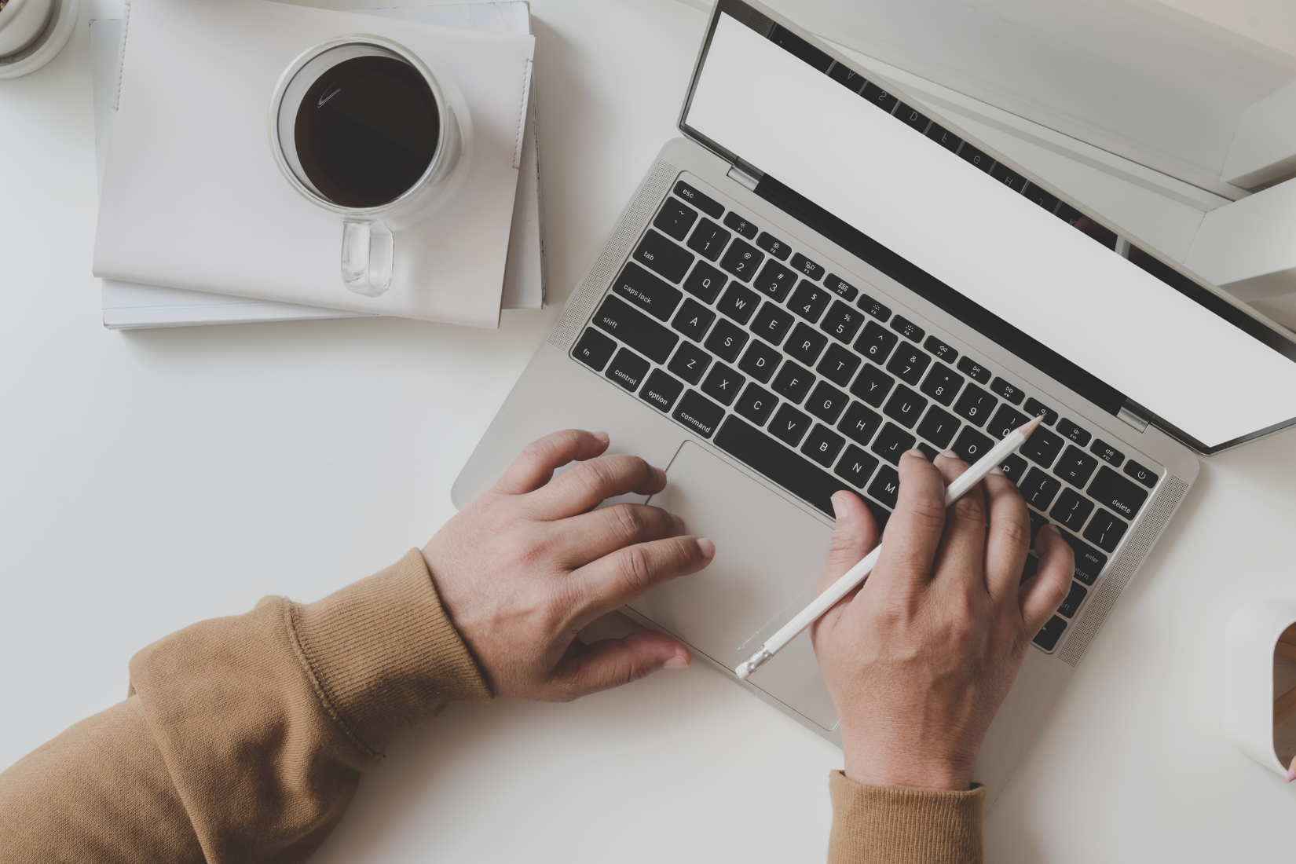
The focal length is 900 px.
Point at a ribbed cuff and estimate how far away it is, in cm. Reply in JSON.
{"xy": [385, 653], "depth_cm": 40.8}
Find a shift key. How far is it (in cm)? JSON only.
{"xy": [635, 329], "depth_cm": 44.2}
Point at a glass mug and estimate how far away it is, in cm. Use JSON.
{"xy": [368, 147], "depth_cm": 41.6}
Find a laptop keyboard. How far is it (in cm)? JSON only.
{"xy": [836, 382], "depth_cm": 44.2}
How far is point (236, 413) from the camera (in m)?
0.464
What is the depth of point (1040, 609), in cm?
42.9
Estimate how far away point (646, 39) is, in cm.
47.6
